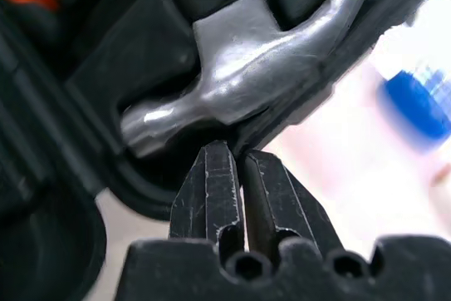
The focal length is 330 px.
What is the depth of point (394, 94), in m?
0.395
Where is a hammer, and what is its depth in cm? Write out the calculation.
Position in the image: (232, 80)
Opposite edges: (231, 4), (283, 92)
Span in pixels = sqrt((283 - 231)^2 + (92 - 4)^2) = 102 px
Real span ≈ 3.5 cm
Depth = focal length * real span / span in pixels = 330 * 3.5 / 102 = 11.3 cm
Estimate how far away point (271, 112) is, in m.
0.111
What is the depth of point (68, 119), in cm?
13.1
